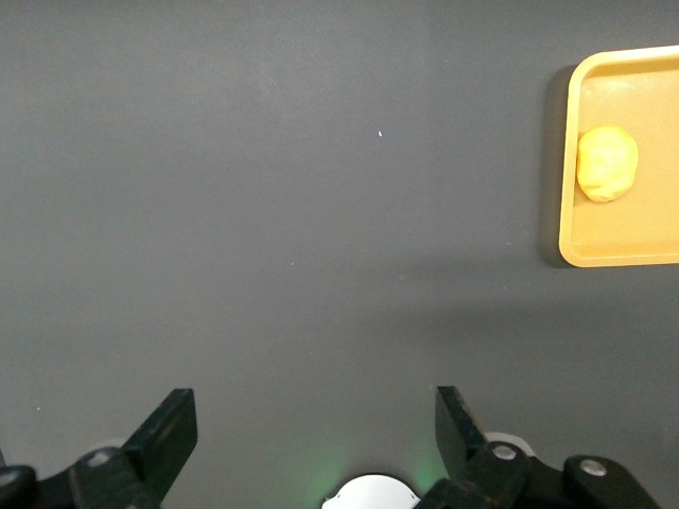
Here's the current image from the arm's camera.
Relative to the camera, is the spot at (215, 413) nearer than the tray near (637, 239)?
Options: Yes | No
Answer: No
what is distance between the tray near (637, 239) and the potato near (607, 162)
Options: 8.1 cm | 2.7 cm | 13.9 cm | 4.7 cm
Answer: 13.9 cm
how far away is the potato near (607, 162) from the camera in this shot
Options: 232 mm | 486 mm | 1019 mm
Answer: 486 mm
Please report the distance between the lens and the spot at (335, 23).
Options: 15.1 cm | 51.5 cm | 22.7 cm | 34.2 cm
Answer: 51.5 cm
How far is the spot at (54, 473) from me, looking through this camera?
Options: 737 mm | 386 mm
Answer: 737 mm
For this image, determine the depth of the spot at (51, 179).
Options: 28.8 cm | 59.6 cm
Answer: 59.6 cm
